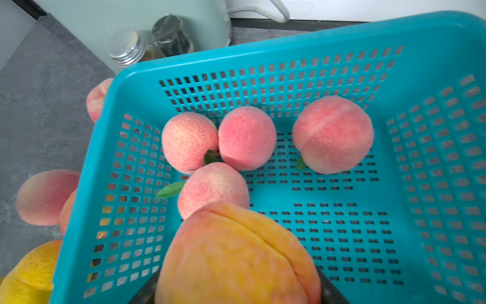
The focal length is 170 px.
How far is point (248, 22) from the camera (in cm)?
33.0
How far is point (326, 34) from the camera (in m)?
0.155
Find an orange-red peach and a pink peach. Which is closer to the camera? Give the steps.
Orange-red peach: pixel (189, 132), depth ~ 19.2 cm
Pink peach: pixel (216, 183), depth ~ 16.0 cm
Depths: 16.0 < 19.2
Answer: pink peach
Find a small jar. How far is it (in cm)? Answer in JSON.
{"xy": [129, 50], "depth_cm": 18.9}
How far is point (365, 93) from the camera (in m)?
0.197
